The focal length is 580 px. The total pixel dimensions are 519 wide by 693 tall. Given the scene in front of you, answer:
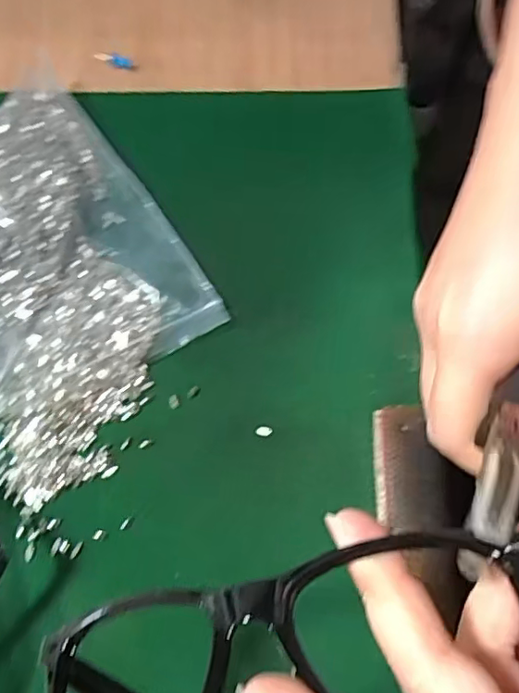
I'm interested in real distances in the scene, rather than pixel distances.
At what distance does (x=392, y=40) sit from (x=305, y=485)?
0.281 meters

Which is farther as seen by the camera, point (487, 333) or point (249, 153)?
point (249, 153)

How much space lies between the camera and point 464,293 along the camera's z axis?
6.68 inches

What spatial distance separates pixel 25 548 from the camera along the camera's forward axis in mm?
262

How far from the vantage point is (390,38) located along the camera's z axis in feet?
1.297

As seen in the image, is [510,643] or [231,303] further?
[231,303]

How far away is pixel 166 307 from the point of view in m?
0.313

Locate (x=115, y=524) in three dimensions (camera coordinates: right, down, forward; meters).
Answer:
(-0.070, 0.086, 0.269)

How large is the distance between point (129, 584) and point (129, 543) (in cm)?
1.9

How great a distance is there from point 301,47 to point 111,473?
0.294 m

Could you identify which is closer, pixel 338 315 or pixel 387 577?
pixel 387 577

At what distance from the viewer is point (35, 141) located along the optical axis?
33.9 centimetres

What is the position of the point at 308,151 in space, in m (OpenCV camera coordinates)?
(0.028, -0.113, 0.370)

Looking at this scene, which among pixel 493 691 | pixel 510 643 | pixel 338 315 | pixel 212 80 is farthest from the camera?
pixel 212 80

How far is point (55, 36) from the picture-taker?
0.392m

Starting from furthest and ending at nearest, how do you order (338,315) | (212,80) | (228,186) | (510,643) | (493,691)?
(212,80) > (228,186) > (338,315) > (510,643) > (493,691)

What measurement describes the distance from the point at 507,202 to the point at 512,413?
0.182 feet

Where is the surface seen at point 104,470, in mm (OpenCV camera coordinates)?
(-77, 61, 279)

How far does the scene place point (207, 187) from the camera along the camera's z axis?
35.1cm

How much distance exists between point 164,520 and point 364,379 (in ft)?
0.407

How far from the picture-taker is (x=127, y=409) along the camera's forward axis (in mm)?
294

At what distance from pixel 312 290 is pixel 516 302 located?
0.168 metres

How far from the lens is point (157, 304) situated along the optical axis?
314 millimetres
